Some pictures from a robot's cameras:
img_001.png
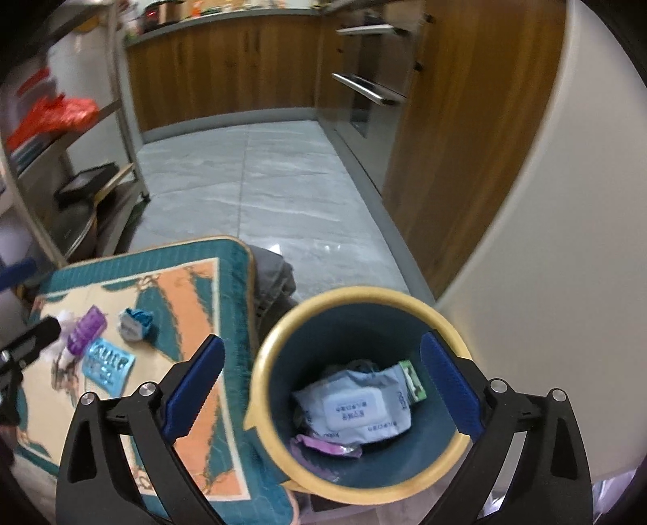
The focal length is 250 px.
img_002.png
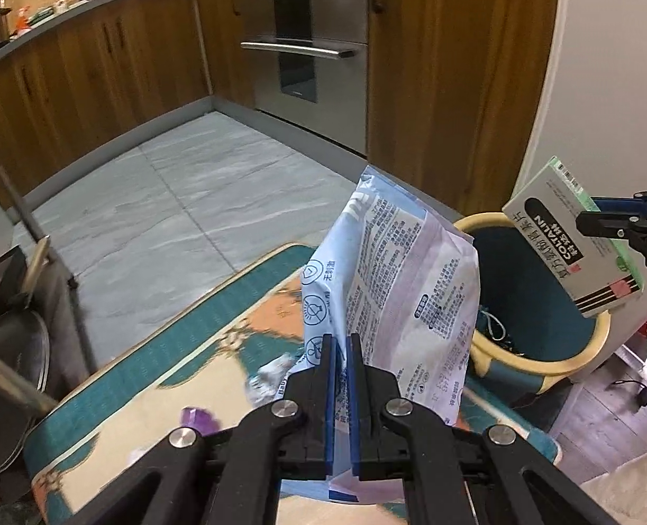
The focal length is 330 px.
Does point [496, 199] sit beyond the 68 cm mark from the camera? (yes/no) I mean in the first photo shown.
no

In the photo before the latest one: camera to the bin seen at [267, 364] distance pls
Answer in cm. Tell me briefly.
I'd say 24.2 cm.

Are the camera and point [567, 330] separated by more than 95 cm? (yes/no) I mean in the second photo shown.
no

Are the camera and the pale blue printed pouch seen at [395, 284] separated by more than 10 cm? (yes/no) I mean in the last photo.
yes

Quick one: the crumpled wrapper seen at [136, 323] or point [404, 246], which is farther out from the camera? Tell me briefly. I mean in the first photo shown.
Point [404, 246] is the more distant one.

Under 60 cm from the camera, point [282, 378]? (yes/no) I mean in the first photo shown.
yes

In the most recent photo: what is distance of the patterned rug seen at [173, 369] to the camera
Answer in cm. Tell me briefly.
I'd say 33.1 cm.

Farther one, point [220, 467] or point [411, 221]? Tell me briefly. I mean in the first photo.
Point [411, 221] is more distant.

